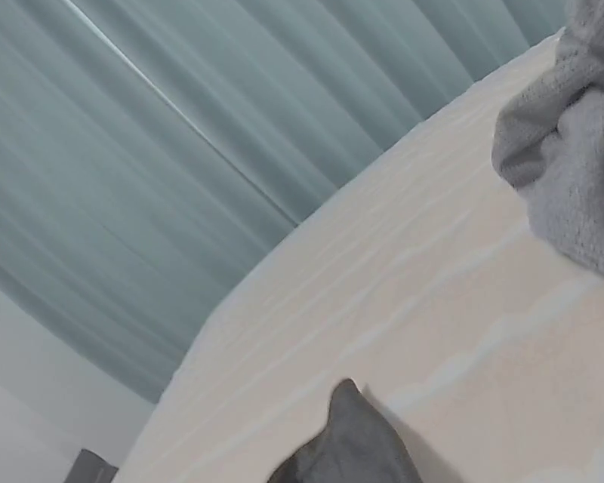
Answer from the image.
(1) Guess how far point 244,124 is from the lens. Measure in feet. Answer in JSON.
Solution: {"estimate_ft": 4.8}
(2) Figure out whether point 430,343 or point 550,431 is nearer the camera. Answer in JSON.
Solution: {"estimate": "point 550,431"}
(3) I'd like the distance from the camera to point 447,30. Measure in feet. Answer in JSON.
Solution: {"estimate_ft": 3.7}
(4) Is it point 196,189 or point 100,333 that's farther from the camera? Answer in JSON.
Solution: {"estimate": "point 100,333"}
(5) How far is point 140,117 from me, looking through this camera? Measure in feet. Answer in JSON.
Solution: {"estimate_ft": 5.2}
